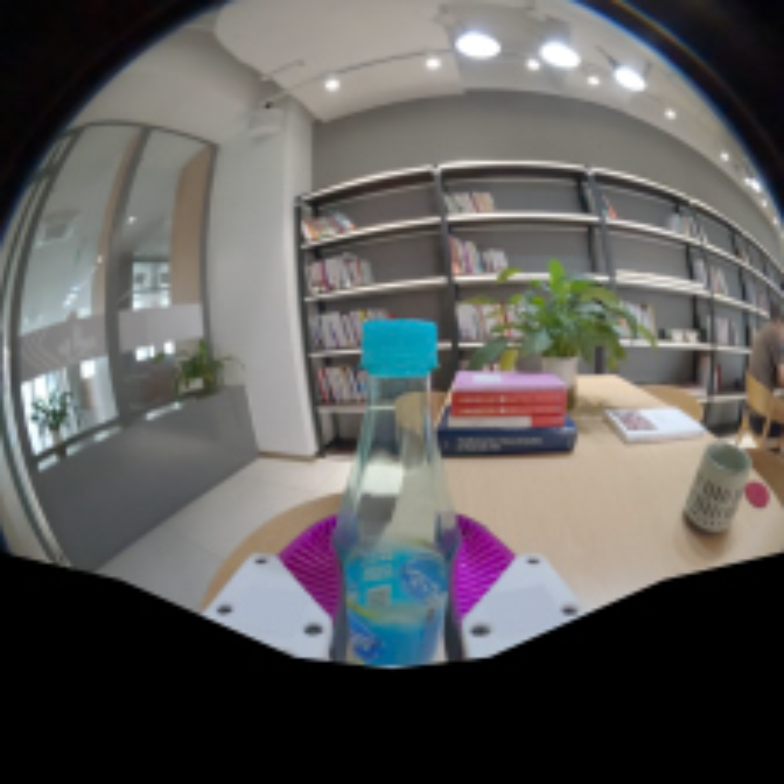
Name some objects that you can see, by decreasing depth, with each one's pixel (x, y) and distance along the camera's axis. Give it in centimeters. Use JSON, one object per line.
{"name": "green potted plant", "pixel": [201, 372], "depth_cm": 204.0}
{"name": "green potted plant", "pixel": [561, 320], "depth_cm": 57.1}
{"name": "purple book", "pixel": [470, 383], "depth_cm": 53.9}
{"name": "dark blue book", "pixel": [453, 442], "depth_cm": 51.7}
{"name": "red book", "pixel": [558, 397], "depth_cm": 46.8}

